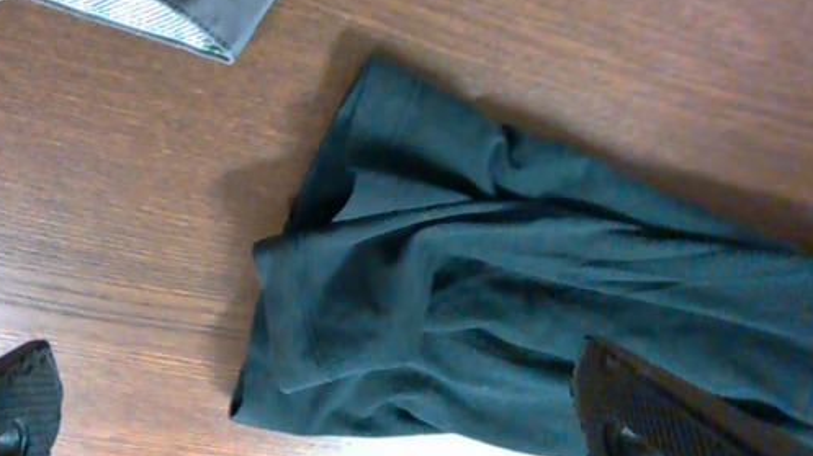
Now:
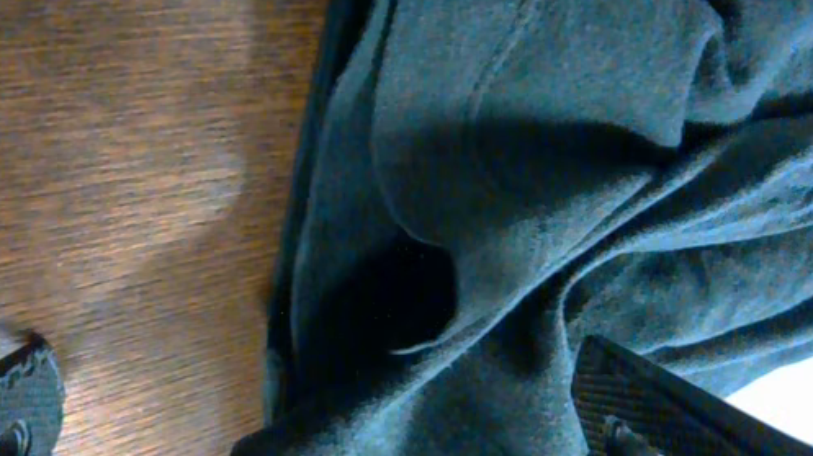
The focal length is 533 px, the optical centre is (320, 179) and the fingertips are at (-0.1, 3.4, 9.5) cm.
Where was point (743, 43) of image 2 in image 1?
[519, 153]
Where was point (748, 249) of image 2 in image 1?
[567, 300]
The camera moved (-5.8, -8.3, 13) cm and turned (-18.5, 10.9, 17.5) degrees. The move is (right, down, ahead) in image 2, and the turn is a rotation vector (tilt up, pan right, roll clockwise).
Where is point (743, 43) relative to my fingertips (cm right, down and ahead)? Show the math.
Same point in image 1: (519, 153)
Lens distortion: small
Corrected for the turn = (519, 153) rotated by (18.5, -10.9, -17.5) degrees = (378, -68)
Parallax in x = 378 - 743 = -365 px
Pixels from centre = 378 - 320 = 58 px
Depth = (focal length * move right - pixels from centre * move ahead) / parallax = (533 * (-5.8) - 58 * 13) / (-365) = (-3091.4 - 754) / (-365) = -3845.4 / (-365) = 10.5 cm
Right of the camera ≈ 8.5 cm
Down from the camera ≈ -2.7 cm
From the fingertips = (right, down, depth) - fingertips = (8.5, -2.7, 10.5) - (-0.1, 3.4, 9.5) = (8.6, -6.1, 1.0) cm
Is that point where the fingertips would close? no
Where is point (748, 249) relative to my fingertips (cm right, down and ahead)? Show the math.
Same point in image 1: (567, 300)
Lens distortion: small
Corrected for the turn = (567, 300) rotated by (18.5, -10.9, -17.5) degrees = (451, 66)
Parallax in x = 451 - 748 = -297 px
Pixels from centre = 451 - 320 = 131 px
Depth = (focal length * move right - pixels from centre * move ahead) / parallax = (533 * (-5.8) - 131 * 13) / (-297) = (-3091.4 - 1703) / (-297) = -4794.4 / (-297) = 16.1 cm
Right of the camera ≈ 13.1 cm
Down from the camera ≈ 2.1 cm
From the fingertips = (right, down, depth) - fingertips = (13.1, 2.1, 16.1) - (-0.1, 3.4, 9.5) = (13.2, -1.3, 6.6) cm
Is that point where the fingertips would close? no
